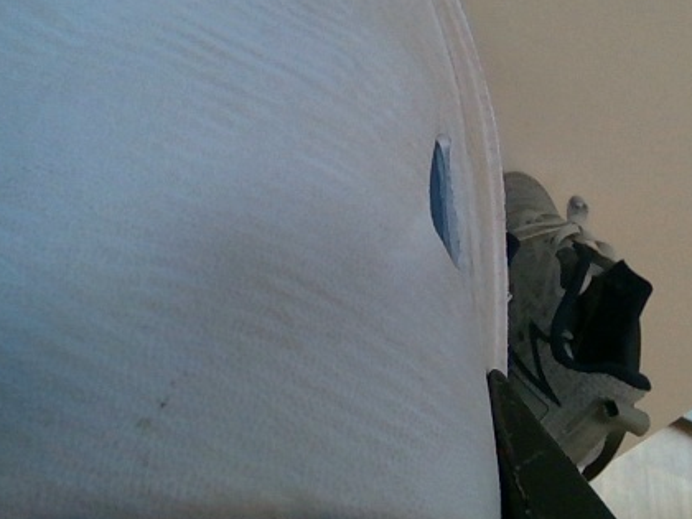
Which is farther from the spot the photo was taken from, the spot at pixel (247, 190) or the spot at pixel (597, 167)?
the spot at pixel (597, 167)

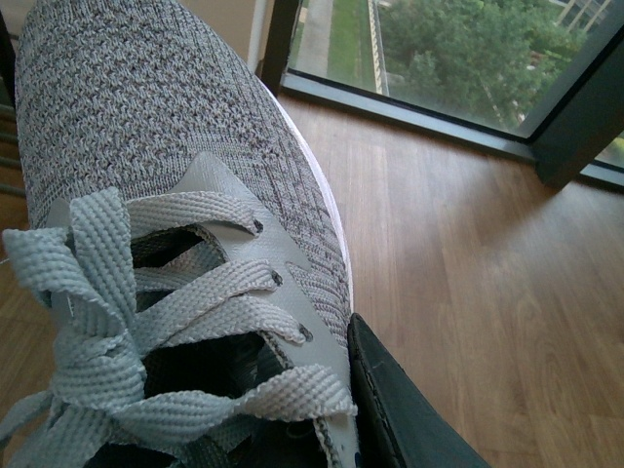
Which is farther from the spot the photo was taken from, the spot at pixel (119, 41) or the spot at pixel (443, 247)?
the spot at pixel (443, 247)

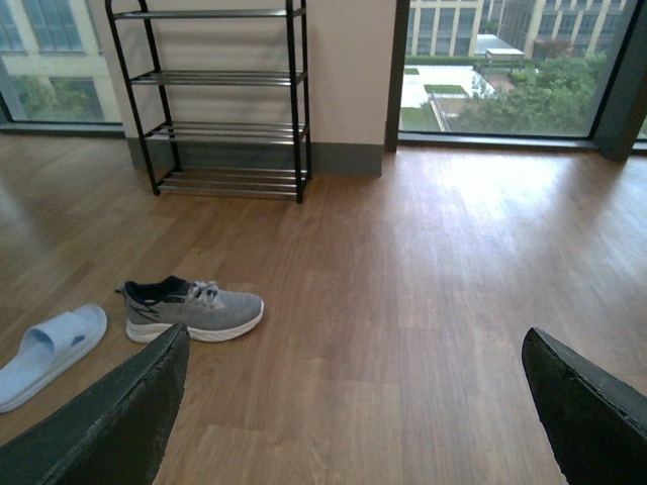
Which is farther from the spot the photo was taken from, the spot at pixel (13, 121) or the spot at pixel (168, 373)?
the spot at pixel (13, 121)

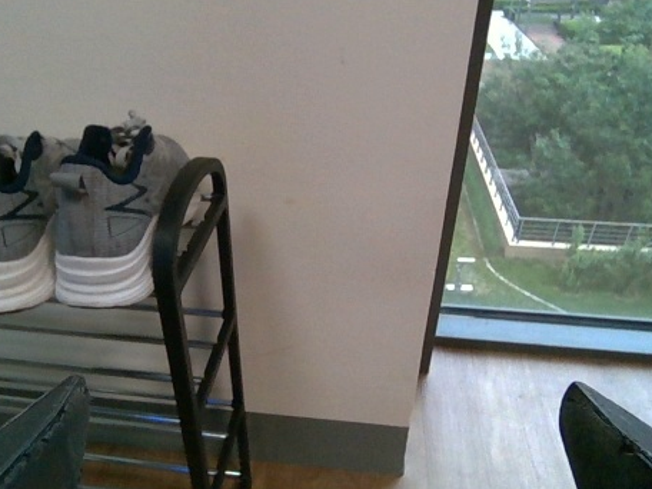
Which is farther from the spot the photo was taken from, the spot at pixel (265, 255) or the spot at pixel (443, 365)?
the spot at pixel (443, 365)

